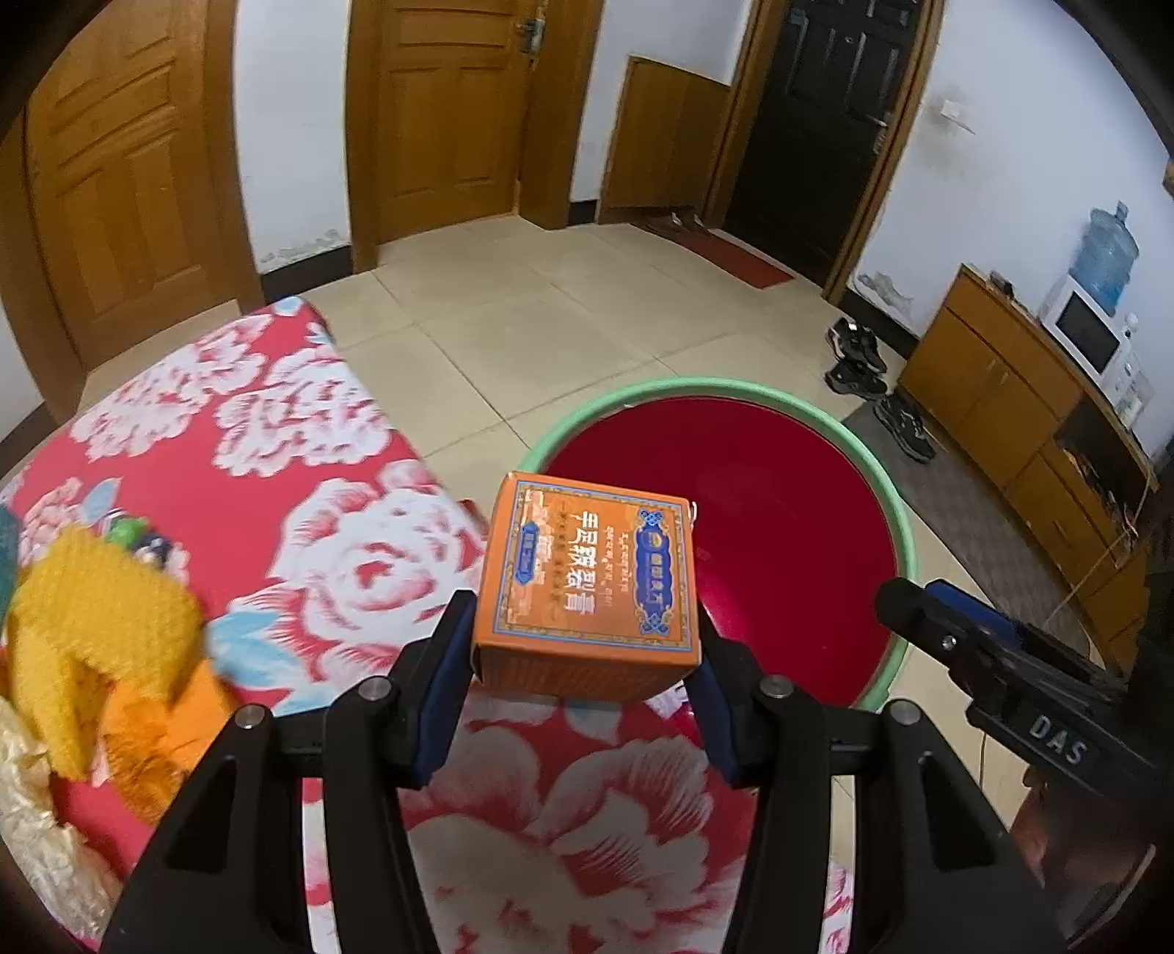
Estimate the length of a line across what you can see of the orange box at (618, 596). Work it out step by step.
Actual span ≈ 4.9 cm
Endpoints: (481, 580), (698, 606)
Span in the image = √((698 − 481)² + (606 − 580)²) = 219 px
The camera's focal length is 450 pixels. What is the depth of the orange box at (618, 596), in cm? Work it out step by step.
Depth = focal length × actual span ÷ span in the image = 450 × 4.9 ÷ 219 = 10.1 cm
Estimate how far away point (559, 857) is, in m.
0.103
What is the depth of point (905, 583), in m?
0.135
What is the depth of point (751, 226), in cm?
212.4
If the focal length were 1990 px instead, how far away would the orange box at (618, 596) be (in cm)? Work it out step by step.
Depth = focal length × actual span ÷ span in the image = 1990 × 4.9 ÷ 219 = 44.5 cm
